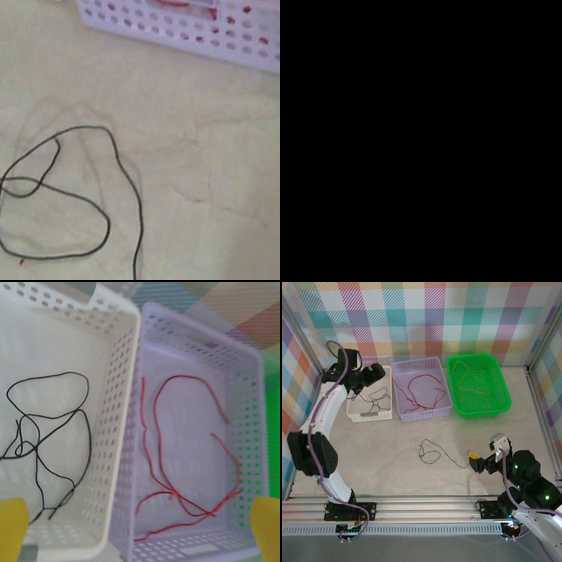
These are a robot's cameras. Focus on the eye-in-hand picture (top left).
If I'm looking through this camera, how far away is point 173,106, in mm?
413 millimeters

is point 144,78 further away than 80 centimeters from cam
no

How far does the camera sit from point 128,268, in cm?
32.8 centimeters

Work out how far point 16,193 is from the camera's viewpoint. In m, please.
0.379 meters

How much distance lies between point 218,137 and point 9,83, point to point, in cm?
20.2 centimeters

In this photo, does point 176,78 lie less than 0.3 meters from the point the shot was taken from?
no

